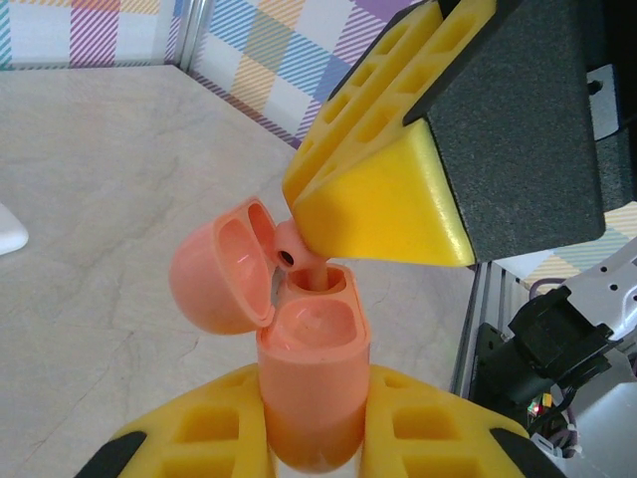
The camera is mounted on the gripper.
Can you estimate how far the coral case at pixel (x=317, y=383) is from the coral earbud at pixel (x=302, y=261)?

Straight line: 3.8 cm.

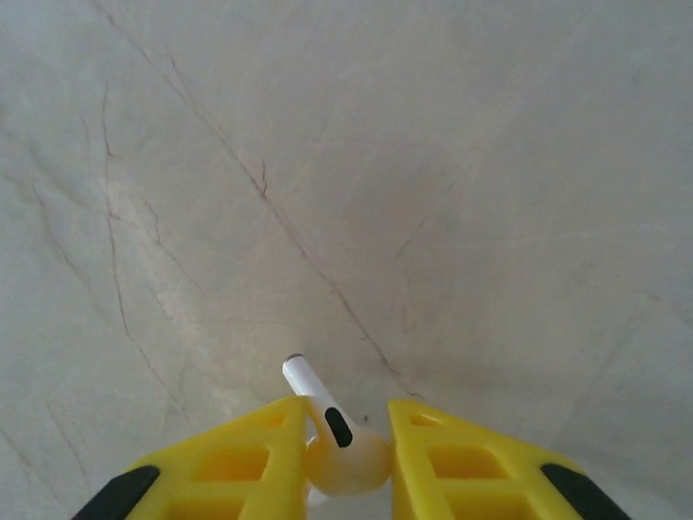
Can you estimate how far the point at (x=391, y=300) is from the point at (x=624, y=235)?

Straight line: 5.4 cm.

